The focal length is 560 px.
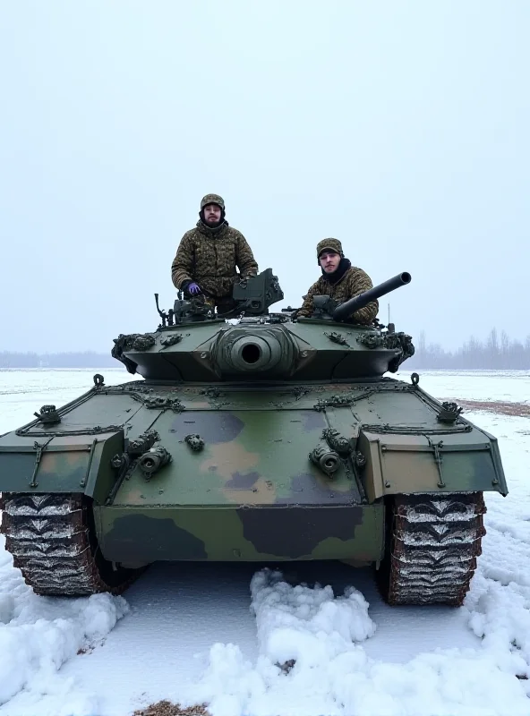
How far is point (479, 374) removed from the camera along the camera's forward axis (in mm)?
49625

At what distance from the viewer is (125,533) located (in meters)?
4.55

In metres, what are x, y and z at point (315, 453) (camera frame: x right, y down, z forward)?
(0.43, 0.81, 4.72)

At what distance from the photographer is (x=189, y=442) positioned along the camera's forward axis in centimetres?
503

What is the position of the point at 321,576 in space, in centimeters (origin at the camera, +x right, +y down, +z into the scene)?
(57, 220, 558)

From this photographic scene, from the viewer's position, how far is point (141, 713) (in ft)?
11.8

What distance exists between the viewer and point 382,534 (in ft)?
14.6

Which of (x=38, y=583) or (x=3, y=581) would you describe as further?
(x=3, y=581)

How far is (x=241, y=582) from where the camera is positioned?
5.64 m

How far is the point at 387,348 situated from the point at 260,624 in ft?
10.4

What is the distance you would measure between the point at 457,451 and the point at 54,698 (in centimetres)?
335

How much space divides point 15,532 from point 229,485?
174cm

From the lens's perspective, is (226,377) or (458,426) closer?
(458,426)

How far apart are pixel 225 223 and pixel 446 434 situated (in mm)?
4927

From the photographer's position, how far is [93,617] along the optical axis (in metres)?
4.67

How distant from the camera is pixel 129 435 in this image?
5.20m

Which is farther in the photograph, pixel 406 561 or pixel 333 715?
pixel 406 561

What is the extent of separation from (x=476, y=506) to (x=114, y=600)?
3251 millimetres

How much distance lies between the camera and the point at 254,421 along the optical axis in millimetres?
5336

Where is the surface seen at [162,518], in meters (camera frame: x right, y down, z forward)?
(-0.83, 1.30, 4.49)

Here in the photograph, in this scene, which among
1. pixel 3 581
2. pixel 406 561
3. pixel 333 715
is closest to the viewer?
pixel 333 715

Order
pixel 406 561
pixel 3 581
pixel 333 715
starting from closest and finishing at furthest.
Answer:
1. pixel 333 715
2. pixel 406 561
3. pixel 3 581

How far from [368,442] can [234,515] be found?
122 cm
